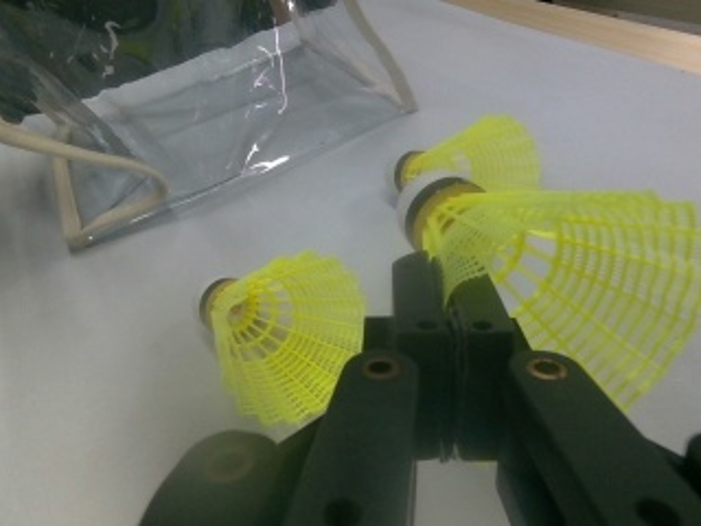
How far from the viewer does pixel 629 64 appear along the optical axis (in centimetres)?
32.7

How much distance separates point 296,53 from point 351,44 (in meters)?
0.064

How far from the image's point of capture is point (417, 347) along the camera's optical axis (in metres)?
0.079

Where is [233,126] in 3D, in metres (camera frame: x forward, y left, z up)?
(0.380, 0.091, 0.107)

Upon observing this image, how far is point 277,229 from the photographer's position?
27.8 cm

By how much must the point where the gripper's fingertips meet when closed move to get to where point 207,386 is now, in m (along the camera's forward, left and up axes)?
(0.100, 0.080, -0.045)

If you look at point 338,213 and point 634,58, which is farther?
point 634,58

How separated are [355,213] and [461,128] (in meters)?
0.103

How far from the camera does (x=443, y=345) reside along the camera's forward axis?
79mm

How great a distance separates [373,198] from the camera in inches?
11.02

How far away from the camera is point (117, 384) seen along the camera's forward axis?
0.223 meters

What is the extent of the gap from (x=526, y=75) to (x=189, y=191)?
256mm

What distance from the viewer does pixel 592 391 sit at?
63mm

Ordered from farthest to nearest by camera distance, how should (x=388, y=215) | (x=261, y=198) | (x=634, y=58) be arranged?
1. (x=634, y=58)
2. (x=261, y=198)
3. (x=388, y=215)

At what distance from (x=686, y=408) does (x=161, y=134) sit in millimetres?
392

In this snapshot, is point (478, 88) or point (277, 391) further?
point (478, 88)

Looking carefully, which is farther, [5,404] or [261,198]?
[261,198]

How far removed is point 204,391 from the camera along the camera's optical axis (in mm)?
209

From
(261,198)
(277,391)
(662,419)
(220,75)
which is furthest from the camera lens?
(220,75)

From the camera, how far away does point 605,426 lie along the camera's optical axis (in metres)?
0.056

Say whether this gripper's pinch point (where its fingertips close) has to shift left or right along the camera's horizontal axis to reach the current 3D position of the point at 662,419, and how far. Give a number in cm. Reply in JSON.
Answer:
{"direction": "right", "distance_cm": 9.1}

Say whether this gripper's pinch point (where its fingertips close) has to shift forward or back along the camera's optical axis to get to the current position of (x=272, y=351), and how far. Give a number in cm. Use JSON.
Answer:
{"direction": "forward", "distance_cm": 10.1}

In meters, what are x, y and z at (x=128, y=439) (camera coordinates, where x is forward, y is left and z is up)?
(0.202, 0.090, -0.072)

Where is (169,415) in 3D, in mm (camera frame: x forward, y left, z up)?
(205, 75, -64)

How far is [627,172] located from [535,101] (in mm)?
96

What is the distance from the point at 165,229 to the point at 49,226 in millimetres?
92

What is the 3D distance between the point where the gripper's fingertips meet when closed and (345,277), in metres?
0.081
